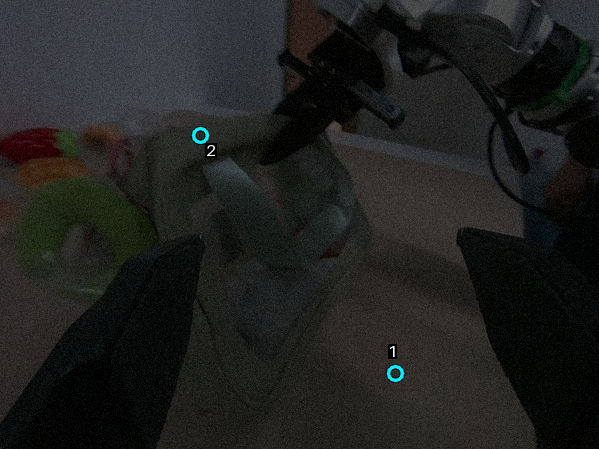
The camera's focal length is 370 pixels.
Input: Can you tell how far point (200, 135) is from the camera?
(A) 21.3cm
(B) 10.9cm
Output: (A)
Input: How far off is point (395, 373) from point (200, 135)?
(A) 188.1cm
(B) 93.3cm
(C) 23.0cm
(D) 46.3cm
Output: (C)
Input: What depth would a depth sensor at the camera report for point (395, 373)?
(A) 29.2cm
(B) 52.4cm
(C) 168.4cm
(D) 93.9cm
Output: (A)
